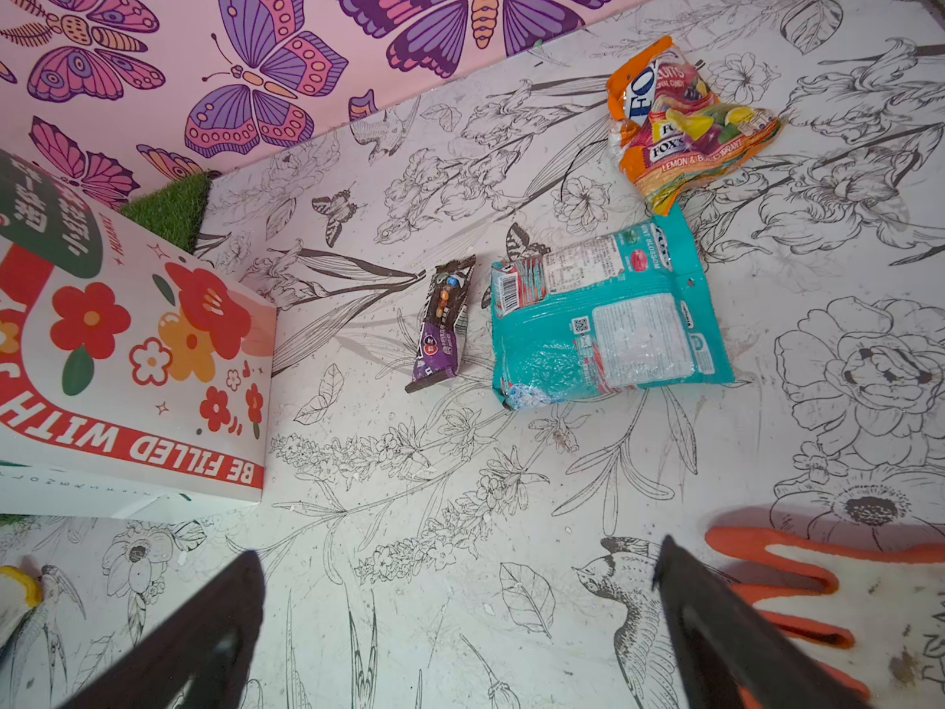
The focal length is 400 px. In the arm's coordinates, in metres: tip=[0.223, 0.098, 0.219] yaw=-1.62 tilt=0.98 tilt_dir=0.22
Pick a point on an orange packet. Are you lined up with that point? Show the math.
Orange packet: pixel (683, 116)
Going straight down, the gripper lands at: (579, 568)
Error right in the image ~ 0.126 m
Error up in the image ~ 0.304 m
Image right, in the arm's axes = (cos(yaw), sin(yaw)) = (cos(-1.62), sin(-1.62)) = (-0.049, -0.999)
Image up, in the arm's axes = (-sin(yaw), cos(yaw)) = (0.999, -0.049)
Move = error right * image right + error up * image up = 0.126 * (-0.049, -0.999) + 0.304 * (0.999, -0.049) = (0.298, -0.141) m
Target = tip + move = (0.223, 0.098) + (0.298, -0.141) = (0.521, -0.043) m
Distance to move = sqrt(0.298**2 + (-0.141)**2) = 0.330 m
Lined up (within 0.02 m)? 0.330 >= 0.02, so no
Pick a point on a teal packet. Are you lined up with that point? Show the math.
Teal packet: pixel (602, 325)
Going straight down, the gripper lands at: (579, 568)
Error right in the image ~ 0.040 m
Error up in the image ~ 0.150 m
Image right, in the arm's axes = (cos(yaw), sin(yaw)) = (cos(-1.62), sin(-1.62)) = (-0.049, -0.999)
Image up, in the arm's axes = (-sin(yaw), cos(yaw)) = (0.999, -0.049)
Move = error right * image right + error up * image up = 0.040 * (-0.049, -0.999) + 0.150 * (0.999, -0.049) = (0.148, -0.047) m
Target = tip + move = (0.223, 0.098) + (0.148, -0.047) = (0.371, 0.051) m
Distance to move = sqrt(0.148**2 + (-0.047)**2) = 0.155 m
Lined up (within 0.02 m)? 0.155 >= 0.02, so no
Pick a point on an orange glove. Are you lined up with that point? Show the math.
Orange glove: pixel (884, 613)
Going straight down, the gripper lands at: (579, 568)
Error right in the image ~ 0.148 m
Error up in the image ~ -0.018 m
Image right, in the arm's axes = (cos(yaw), sin(yaw)) = (cos(-1.62), sin(-1.62)) = (-0.049, -0.999)
Image up, in the arm's axes = (-sin(yaw), cos(yaw)) = (0.999, -0.049)
Move = error right * image right + error up * image up = 0.148 * (-0.049, -0.999) + (-0.018) * (0.999, -0.049) = (-0.025, -0.147) m
Target = tip + move = (0.223, 0.098) + (-0.025, -0.147) = (0.198, -0.049) m
Distance to move = sqrt((-0.025)**2 + (-0.147)**2) = 0.149 m
Lined up (within 0.02 m)? 0.149 >= 0.02, so no
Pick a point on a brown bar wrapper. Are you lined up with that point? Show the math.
Brown bar wrapper: pixel (442, 325)
Going straight down, the gripper lands at: (579, 568)
Error right in the image ~ -0.092 m
Error up in the image ~ 0.178 m
Image right, in the arm's axes = (cos(yaw), sin(yaw)) = (cos(-1.62), sin(-1.62)) = (-0.049, -0.999)
Image up, in the arm's axes = (-sin(yaw), cos(yaw)) = (0.999, -0.049)
Move = error right * image right + error up * image up = -0.092 * (-0.049, -0.999) + 0.178 * (0.999, -0.049) = (0.182, 0.083) m
Target = tip + move = (0.223, 0.098) + (0.182, 0.083) = (0.405, 0.181) m
Distance to move = sqrt(0.182**2 + 0.083**2) = 0.200 m
Lined up (within 0.02 m)? 0.200 >= 0.02, so no
